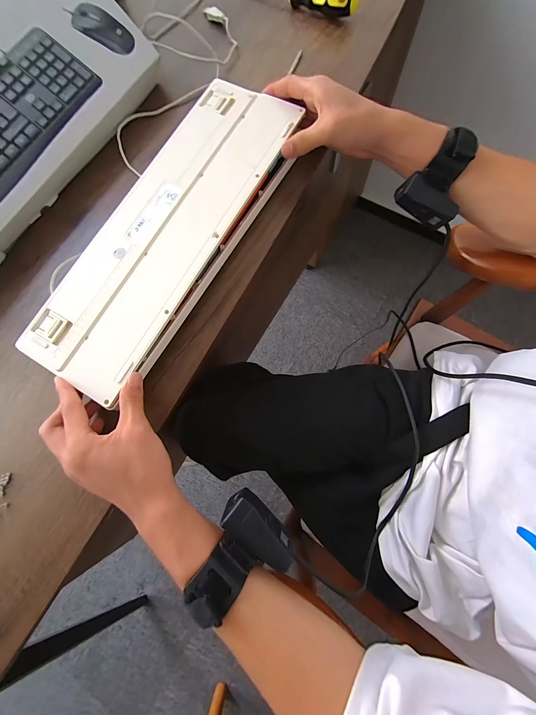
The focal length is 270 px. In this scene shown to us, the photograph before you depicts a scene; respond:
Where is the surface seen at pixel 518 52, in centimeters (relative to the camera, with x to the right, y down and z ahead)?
(65.8, -80.0, 71.1)

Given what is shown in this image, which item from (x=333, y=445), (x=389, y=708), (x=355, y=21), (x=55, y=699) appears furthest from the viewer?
(x=55, y=699)

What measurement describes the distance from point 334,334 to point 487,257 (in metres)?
0.702

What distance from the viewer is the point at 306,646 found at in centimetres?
20.8

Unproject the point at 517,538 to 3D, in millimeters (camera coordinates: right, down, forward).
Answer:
(213, 154, 231)

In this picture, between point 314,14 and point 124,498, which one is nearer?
point 124,498

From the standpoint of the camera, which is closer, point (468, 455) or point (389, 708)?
point (389, 708)

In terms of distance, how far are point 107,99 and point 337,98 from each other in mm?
307

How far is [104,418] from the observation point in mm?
292

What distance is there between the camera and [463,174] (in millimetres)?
303

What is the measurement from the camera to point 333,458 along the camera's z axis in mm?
363

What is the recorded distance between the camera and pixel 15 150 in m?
0.321

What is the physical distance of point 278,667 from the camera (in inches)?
7.81

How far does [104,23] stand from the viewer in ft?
1.138

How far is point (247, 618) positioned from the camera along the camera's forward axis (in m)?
0.209

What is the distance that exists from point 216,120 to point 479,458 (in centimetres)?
50.1

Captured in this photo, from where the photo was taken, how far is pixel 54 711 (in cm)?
81.0

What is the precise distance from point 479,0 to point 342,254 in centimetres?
69.3

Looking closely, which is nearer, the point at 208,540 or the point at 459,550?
the point at 208,540

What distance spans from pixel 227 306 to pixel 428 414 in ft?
0.937

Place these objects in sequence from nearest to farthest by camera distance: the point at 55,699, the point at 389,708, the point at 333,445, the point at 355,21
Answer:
1. the point at 389,708
2. the point at 333,445
3. the point at 355,21
4. the point at 55,699

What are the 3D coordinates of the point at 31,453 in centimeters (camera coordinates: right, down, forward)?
(-25.6, 10.4, 29.3)

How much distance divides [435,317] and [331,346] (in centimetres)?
53.2
